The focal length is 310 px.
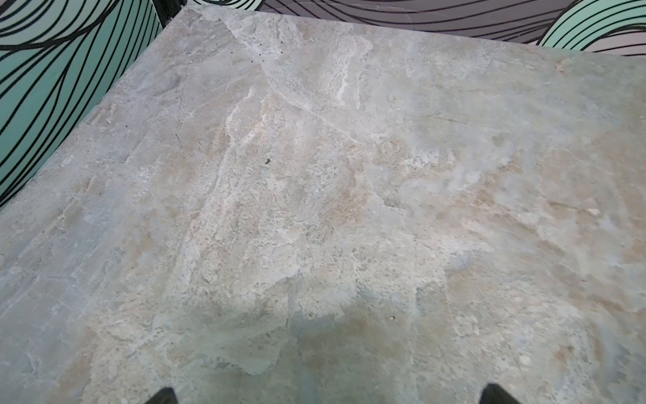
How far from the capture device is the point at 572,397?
14.3 cm

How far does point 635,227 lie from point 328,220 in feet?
0.680

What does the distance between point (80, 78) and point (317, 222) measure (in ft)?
0.935

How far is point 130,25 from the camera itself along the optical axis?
36.8 cm

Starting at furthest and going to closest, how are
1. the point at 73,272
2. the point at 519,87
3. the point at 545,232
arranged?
1. the point at 519,87
2. the point at 545,232
3. the point at 73,272

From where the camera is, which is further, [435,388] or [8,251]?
[8,251]

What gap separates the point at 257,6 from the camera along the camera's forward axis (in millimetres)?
405

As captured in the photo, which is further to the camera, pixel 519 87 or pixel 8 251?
pixel 519 87

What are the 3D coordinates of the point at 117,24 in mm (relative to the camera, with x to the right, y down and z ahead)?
(-221, -178, 349)

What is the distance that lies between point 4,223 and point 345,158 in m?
0.227

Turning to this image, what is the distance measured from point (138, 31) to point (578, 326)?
488mm

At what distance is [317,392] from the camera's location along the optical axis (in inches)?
5.67

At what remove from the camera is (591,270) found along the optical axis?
0.184 m

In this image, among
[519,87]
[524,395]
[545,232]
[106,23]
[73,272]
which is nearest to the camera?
[524,395]

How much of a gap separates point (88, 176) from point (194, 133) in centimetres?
7.7

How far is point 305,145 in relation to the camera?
24.4 centimetres

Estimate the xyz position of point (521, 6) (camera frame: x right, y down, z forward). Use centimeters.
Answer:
(22.1, -20.2, 35.3)

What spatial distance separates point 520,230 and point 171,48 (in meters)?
0.347

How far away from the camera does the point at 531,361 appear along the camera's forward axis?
0.502 ft

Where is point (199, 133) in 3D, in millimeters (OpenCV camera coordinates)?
(-98, -49, 251)

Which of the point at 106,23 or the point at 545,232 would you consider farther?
the point at 106,23

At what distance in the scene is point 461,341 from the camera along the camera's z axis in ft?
0.522

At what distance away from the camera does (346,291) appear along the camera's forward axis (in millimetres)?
175
